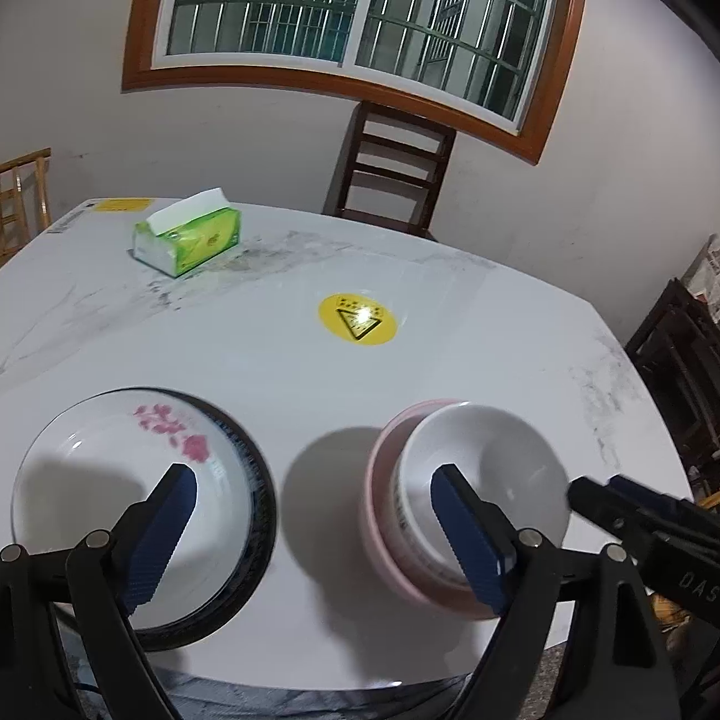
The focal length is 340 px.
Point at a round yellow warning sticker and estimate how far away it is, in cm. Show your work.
Location: (356, 318)
Edge pixels: (319, 306), (395, 331)
Apparent size = sqrt((395 - 319)^2 + (331 - 306)^2) = 80 px
True size ≈ 9.7 cm
Depth = focal length * true size / apparent size = 340 * 9.7 / 80 = 41.2 cm
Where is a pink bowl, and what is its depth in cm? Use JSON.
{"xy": [399, 571], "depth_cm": 14.7}
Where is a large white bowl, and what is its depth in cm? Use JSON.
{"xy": [504, 458], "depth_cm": 20.1}
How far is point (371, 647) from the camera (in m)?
0.173
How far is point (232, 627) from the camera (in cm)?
17.0
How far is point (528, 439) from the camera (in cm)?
19.1
